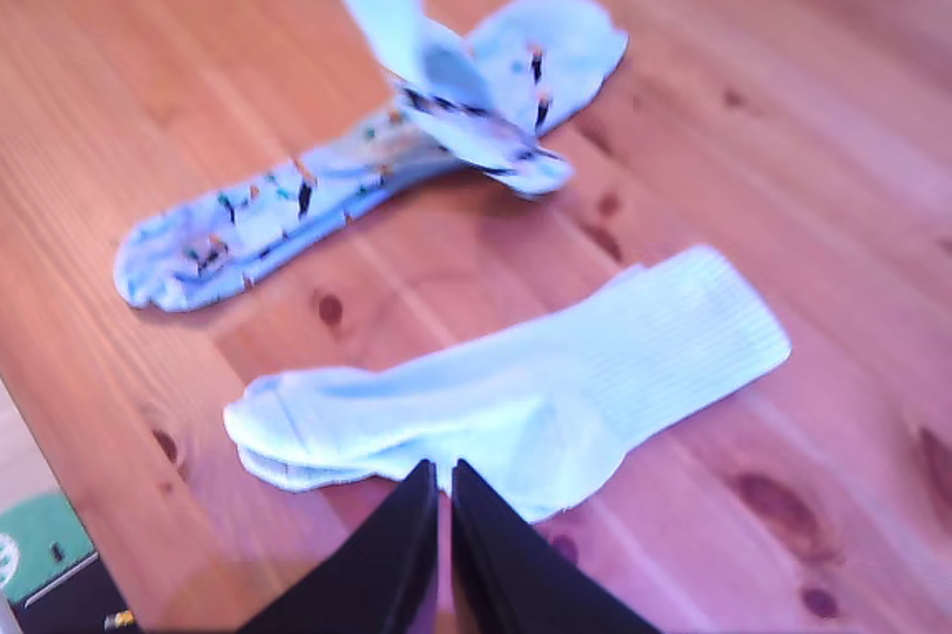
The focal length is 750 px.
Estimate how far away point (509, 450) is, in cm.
30.0
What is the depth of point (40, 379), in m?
0.349
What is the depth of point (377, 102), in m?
0.438
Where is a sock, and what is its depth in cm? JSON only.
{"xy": [544, 400], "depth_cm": 30.7}
